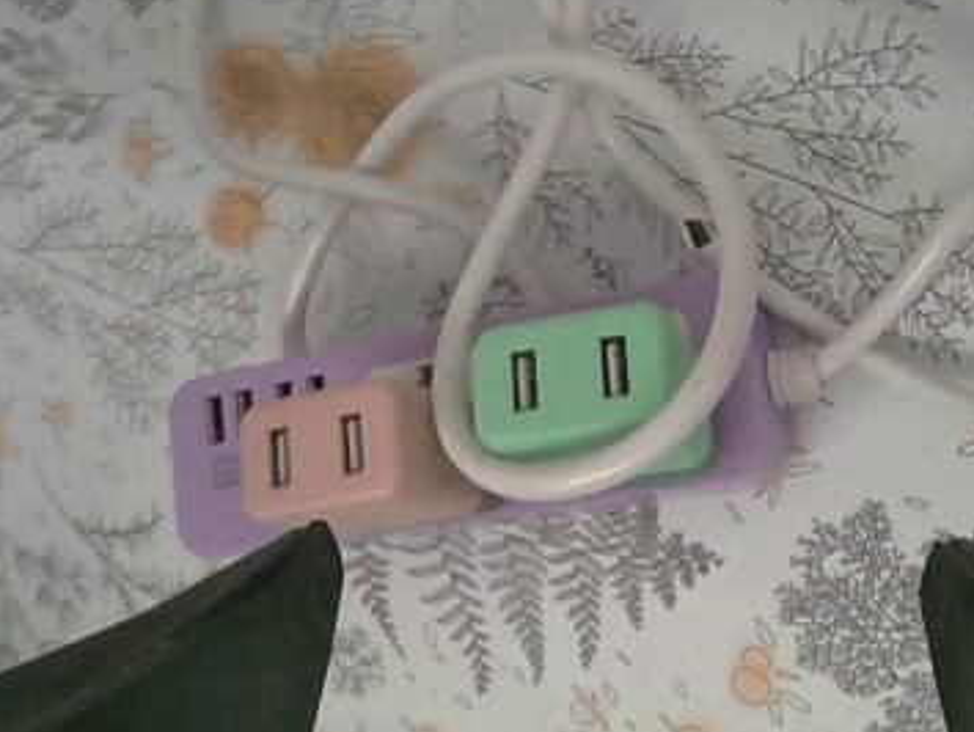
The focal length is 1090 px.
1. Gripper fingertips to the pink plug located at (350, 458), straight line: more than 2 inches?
Yes
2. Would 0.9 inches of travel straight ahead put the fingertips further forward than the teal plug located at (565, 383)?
No
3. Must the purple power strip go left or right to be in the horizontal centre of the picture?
right
